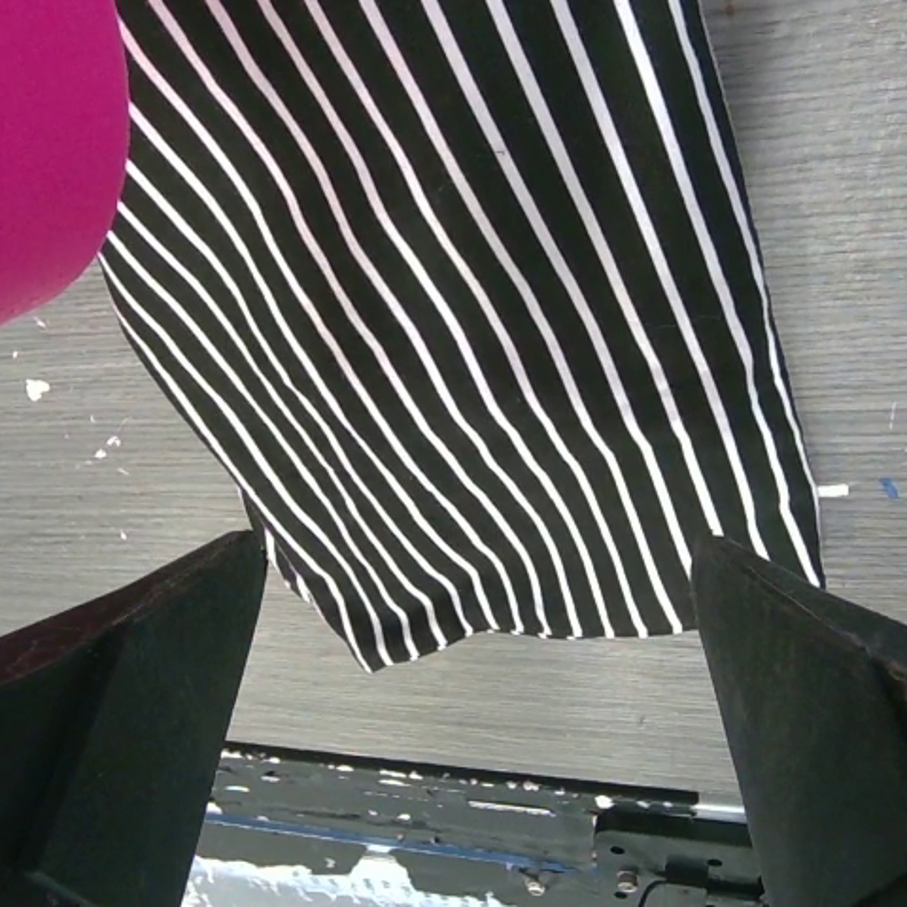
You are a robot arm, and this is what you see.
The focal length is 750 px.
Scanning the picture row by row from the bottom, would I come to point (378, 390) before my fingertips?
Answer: No.
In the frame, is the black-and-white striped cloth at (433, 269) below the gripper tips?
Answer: No.
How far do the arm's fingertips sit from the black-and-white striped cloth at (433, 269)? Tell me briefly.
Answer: 6.2 cm, roughly.
